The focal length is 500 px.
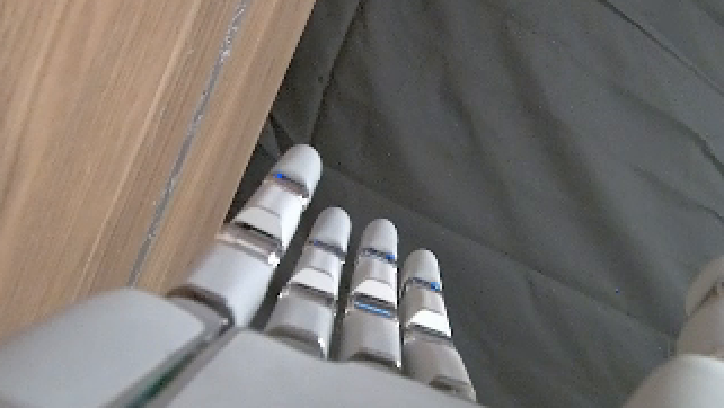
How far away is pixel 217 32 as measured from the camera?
1.281 ft

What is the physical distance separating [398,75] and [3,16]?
1.856 feet

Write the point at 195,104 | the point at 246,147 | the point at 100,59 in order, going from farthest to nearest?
the point at 246,147 → the point at 195,104 → the point at 100,59

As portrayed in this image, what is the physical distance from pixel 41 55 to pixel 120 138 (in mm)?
92

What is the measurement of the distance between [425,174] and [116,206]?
0.465m

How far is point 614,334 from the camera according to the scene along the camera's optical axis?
0.765 metres

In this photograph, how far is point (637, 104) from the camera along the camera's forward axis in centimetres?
74.8

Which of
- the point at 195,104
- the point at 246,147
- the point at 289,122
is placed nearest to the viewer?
the point at 195,104

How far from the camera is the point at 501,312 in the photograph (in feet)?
2.466

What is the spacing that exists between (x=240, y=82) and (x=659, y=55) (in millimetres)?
643

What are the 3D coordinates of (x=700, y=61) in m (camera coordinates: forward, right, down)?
(0.755, 0.549, -0.213)

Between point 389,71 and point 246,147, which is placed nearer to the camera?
point 246,147

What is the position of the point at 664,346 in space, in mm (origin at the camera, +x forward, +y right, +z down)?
(771, 514, 222)

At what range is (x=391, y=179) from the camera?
0.729 m

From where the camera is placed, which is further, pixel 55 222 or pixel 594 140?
pixel 594 140

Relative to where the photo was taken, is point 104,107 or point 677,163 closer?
point 104,107

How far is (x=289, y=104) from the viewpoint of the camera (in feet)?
2.339

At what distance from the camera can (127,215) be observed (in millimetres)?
363

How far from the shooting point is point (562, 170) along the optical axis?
0.746 meters

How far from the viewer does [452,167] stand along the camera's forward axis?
735 millimetres

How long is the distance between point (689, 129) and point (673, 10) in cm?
17.5

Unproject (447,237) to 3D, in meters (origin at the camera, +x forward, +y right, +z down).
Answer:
(0.739, 0.132, 0.048)

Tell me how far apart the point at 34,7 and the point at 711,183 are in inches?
35.30
